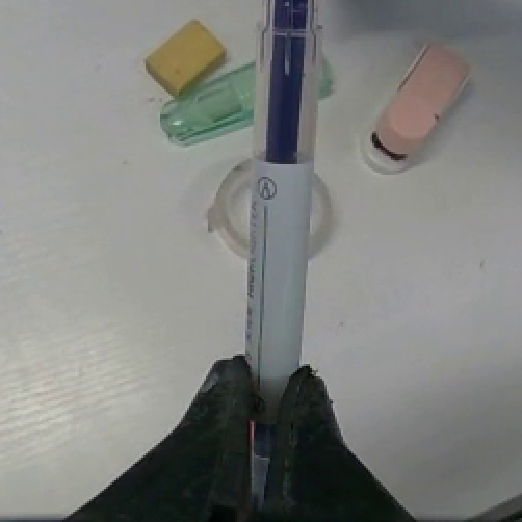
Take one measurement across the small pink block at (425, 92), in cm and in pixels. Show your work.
Physical span ~ 6.5 cm
Opposite edges: (376, 168), (453, 52)
Span in the image = sqrt((453 - 376)**2 + (168 - 52)**2) = 139 px
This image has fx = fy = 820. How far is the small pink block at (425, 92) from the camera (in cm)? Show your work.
Depth = focal length * physical span / span in the image = 820 * 6.5 / 139 = 38.3 cm
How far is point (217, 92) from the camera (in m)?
0.385
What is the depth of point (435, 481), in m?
0.381
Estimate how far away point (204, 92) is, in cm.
38.5
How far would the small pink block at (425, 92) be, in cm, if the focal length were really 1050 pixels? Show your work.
Depth = focal length * physical span / span in the image = 1050 * 6.5 / 139 = 49.1 cm
